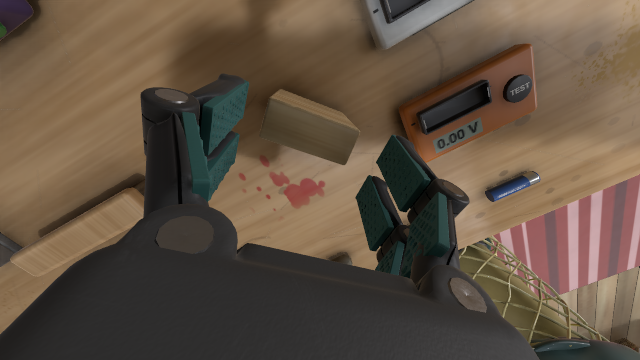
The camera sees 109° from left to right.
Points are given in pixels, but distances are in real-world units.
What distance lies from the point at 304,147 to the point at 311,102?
2.27 inches

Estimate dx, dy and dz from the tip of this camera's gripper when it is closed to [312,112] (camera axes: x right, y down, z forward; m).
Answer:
(0.001, -0.028, 0.010)

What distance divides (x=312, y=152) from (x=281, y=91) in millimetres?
63

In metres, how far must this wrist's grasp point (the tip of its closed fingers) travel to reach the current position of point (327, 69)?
0.102

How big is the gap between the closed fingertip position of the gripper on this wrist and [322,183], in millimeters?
110

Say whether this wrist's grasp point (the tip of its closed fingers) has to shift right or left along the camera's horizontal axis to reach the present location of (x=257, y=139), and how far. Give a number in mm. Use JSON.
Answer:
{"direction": "left", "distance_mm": 53}

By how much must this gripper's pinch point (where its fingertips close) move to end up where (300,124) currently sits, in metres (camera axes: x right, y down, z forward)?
(-0.006, -0.021, 0.011)

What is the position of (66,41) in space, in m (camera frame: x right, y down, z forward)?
(-0.189, -0.103, 0.170)

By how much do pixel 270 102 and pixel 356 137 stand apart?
0.057 metres

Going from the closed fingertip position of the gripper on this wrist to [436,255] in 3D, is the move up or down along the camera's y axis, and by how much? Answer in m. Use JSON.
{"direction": "down", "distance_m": 0.034}

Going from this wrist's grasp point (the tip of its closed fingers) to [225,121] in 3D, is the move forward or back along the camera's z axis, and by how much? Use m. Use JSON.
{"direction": "back", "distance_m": 0.031}

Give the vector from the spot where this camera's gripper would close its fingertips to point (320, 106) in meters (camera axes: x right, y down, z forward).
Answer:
(0.006, -0.046, 0.055)

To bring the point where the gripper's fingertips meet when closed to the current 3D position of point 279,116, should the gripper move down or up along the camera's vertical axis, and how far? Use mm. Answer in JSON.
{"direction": "up", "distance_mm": 25}

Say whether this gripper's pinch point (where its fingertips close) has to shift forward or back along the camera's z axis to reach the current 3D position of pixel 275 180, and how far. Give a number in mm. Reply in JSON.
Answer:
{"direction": "forward", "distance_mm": 102}

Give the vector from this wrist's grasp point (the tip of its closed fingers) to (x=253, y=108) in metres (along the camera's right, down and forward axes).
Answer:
(-0.053, -0.050, 0.072)

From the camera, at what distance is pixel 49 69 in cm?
17.7

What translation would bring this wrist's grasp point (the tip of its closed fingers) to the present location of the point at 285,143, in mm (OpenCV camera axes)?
(-16, -10, 16)

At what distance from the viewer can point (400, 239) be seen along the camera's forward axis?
0.107 meters

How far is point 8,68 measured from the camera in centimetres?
17.5

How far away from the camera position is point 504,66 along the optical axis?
7.23 inches
